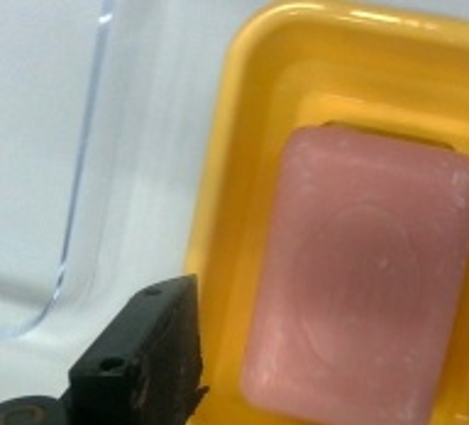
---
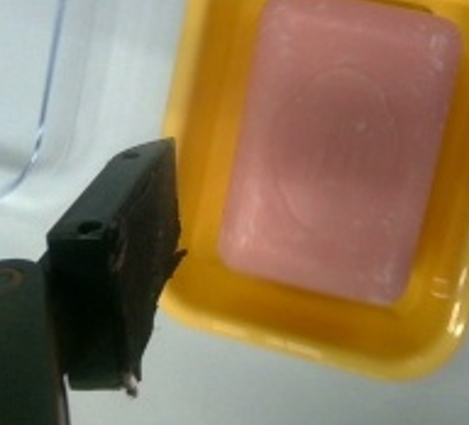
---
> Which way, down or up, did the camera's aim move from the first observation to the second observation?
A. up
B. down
B
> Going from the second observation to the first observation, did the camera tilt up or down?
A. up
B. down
A
